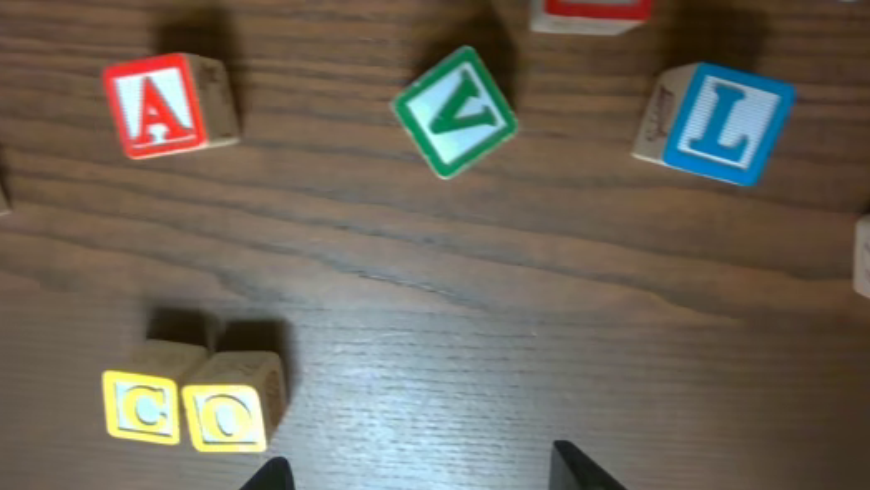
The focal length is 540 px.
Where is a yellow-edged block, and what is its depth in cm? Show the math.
Location: (236, 389)
Edges: (234, 352), (234, 450)
Span in the image = 450 - 352 = 98 px
Real span ≈ 3.9 cm
Distance from the camera = focal length × real span / span in the image = 540 × 3.9 / 98 = 21.5 cm
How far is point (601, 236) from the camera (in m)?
0.202
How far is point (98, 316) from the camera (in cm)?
23.2
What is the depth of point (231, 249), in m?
0.216
